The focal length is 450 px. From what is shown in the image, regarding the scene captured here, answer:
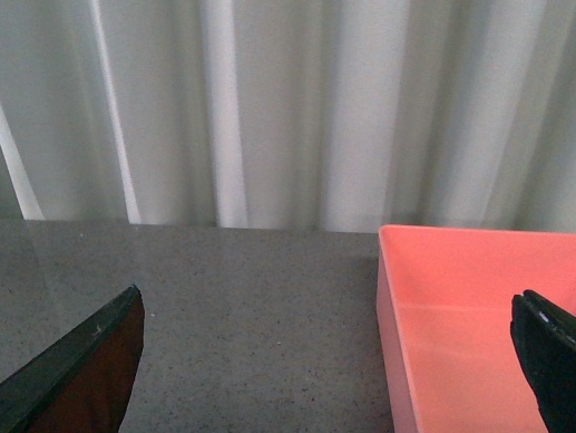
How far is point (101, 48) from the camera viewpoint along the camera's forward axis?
0.512 meters

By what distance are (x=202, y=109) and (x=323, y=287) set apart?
0.950 ft

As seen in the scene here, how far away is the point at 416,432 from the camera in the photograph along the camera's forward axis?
0.276 metres

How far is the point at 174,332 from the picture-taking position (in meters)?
0.477

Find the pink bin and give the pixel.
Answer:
(482, 318)

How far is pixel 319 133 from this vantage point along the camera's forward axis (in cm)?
62.2

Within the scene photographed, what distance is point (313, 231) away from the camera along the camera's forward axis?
2.309ft

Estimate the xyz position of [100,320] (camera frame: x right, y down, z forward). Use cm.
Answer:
(-3.6, 2.0, 8.5)

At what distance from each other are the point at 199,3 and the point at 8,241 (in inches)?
16.48

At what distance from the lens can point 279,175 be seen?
0.632 metres

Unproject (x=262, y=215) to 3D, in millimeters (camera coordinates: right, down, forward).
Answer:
(-38, -1, 657)

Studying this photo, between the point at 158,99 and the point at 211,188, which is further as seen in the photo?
the point at 211,188

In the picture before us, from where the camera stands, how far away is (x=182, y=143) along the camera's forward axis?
0.624 meters

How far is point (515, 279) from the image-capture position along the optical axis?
49.6 cm

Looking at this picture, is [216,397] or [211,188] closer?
[216,397]

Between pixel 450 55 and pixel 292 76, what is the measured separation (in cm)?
20.0

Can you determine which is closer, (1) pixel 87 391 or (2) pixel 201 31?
(1) pixel 87 391

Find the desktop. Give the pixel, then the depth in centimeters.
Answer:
(250, 330), 47.9 centimeters

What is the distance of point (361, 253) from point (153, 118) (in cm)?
33.2
